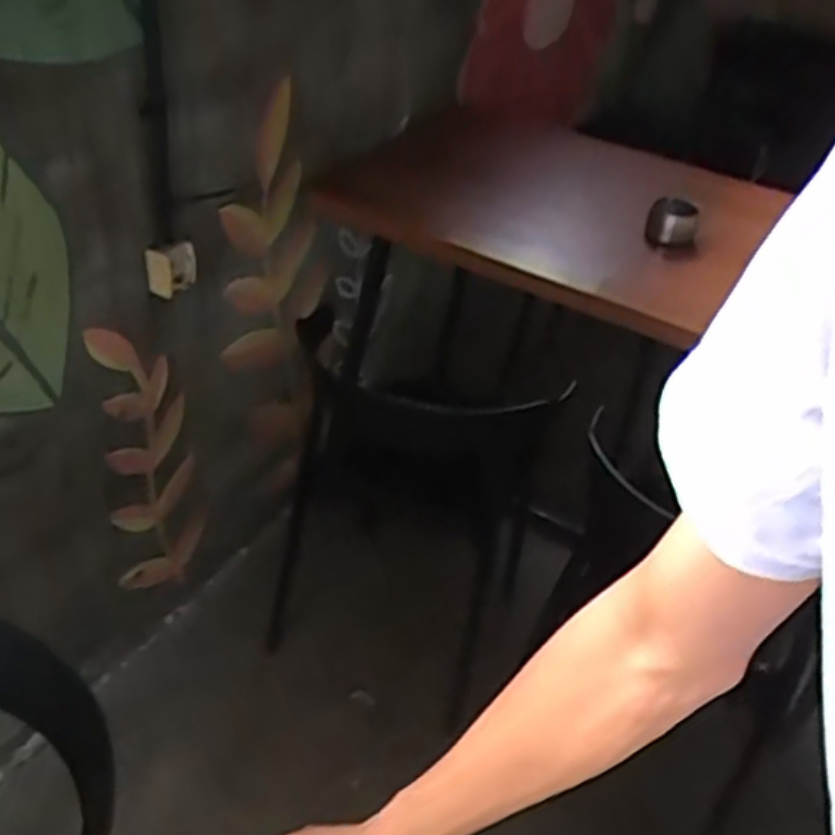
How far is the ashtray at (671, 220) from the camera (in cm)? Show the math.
Endpoints: (645, 223), (699, 223)
True span ≈ 9.4 cm
Span in the image = 699 - 645 = 54 px
Focal length ≈ 900 px
Distance from the camera = focal length × true span / span in the image = 900 × 9.4 / 54 = 156.7 cm
